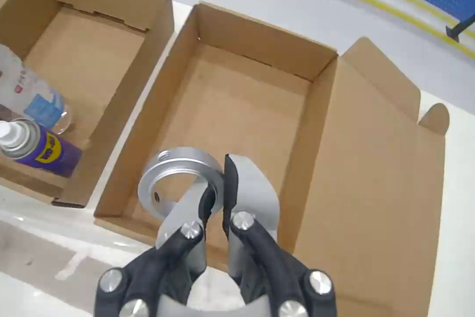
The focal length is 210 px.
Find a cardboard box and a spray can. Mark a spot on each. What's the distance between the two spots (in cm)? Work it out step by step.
Cardboard box: at (332, 129), depth: about 25.8 cm
Spray can: at (27, 143), depth: about 18.9 cm
Difference in the image plane: about 32.5 cm
Depth difference = 25.8 - 18.9 = 6.9 cm
Total distance = sqrt(difference in the image plane^2 + depth difference^2) = sqrt(32.5^2 + 6.9^2) = 33.2 cm
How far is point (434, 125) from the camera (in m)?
0.338
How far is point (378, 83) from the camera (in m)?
0.304
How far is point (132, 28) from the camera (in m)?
0.334
